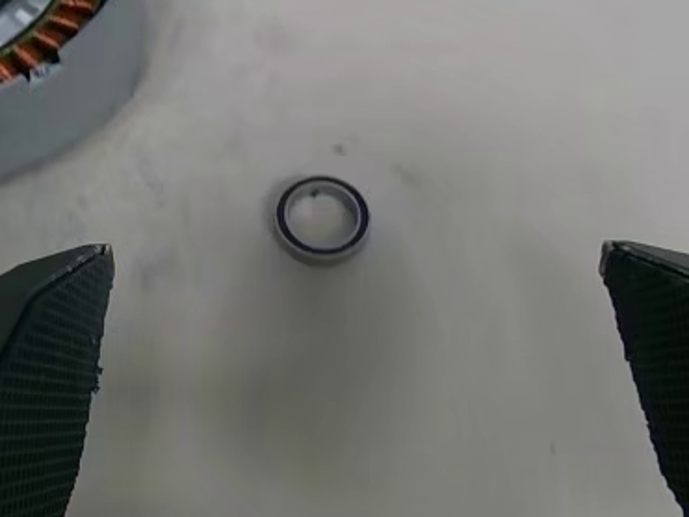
How much distance separates the camera from point (673, 363)?
(A) 12.9 cm (B) 9.0 cm

(B)

Measure how much further back point (461, 404) is relative to point (77, 378).
(A) 2.2 cm (B) 4.8 cm

(B)

Which is farther away in this picture, point (4, 460) or point (160, 279)?
(A) point (4, 460) (B) point (160, 279)

(B)

What's the depth of point (15, 317) in this frame?
(A) 22.6 cm (B) 10.4 cm (C) 15.3 cm (D) 7.0 cm

(D)

How far away from the viewer does point (84, 95) sit?
(A) 28.4 cm (B) 3.9 cm (C) 7.6 cm (D) 14.7 cm

(D)

How far would I have to move to get from point (77, 378) to point (673, 363) in a straight line?
(A) 1.5 cm (B) 3.2 cm (C) 7.0 cm (D) 15.0 cm

(C)

